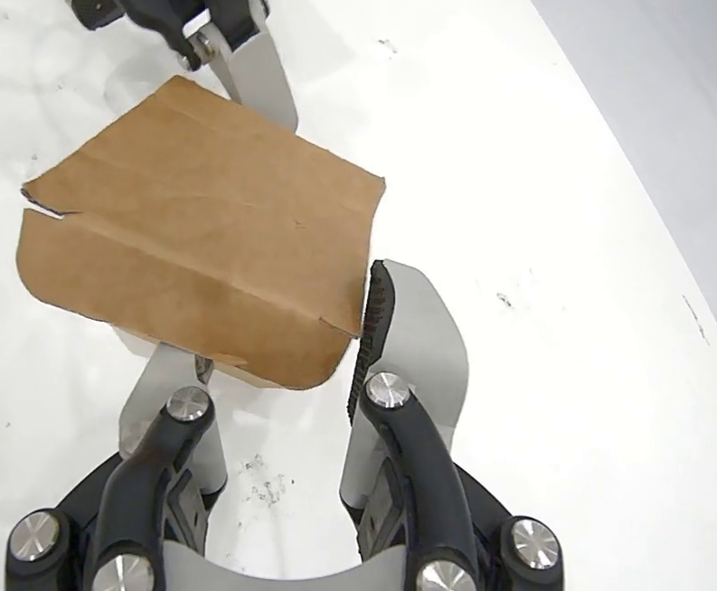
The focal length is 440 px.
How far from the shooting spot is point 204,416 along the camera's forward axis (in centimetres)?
8.5

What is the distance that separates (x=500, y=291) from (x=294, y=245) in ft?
0.553

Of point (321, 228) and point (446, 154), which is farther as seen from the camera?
point (446, 154)

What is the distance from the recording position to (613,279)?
0.966 ft

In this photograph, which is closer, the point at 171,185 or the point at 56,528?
the point at 56,528

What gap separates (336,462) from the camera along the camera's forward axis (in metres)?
0.210

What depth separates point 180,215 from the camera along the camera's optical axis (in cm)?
11.9

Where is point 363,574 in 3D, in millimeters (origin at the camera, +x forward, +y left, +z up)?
(61, 0, -40)

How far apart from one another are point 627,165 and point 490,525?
1.053ft

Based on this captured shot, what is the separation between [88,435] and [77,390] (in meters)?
0.020

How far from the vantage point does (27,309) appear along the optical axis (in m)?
0.179

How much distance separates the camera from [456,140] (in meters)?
0.278

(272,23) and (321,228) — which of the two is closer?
(321,228)

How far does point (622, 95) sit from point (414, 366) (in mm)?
1611

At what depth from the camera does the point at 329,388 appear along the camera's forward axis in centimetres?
21.7

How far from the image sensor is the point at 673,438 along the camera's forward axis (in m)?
0.282

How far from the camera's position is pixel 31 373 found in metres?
0.174

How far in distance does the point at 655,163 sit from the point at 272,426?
1533 mm

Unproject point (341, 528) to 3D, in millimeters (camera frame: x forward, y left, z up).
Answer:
(203, 11, -111)

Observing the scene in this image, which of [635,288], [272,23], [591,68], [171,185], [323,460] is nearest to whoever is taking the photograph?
[171,185]

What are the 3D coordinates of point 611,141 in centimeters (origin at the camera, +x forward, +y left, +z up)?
(32.2, -17.7, 10.8)

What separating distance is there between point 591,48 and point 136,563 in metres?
1.702

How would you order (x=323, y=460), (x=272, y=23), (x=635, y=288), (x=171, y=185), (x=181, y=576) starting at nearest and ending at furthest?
(x=181, y=576) < (x=171, y=185) < (x=323, y=460) < (x=272, y=23) < (x=635, y=288)
